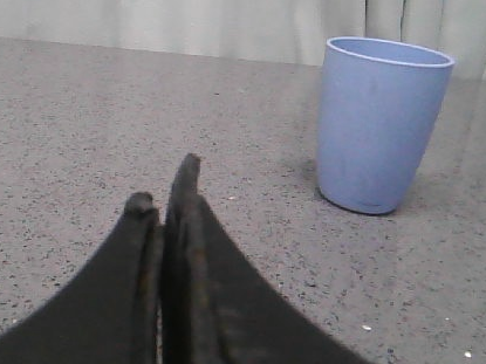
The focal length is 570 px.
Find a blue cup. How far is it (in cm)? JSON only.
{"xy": [381, 86], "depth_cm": 34.3}
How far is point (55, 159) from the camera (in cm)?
41.6
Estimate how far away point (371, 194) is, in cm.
37.3
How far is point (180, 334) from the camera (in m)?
0.08
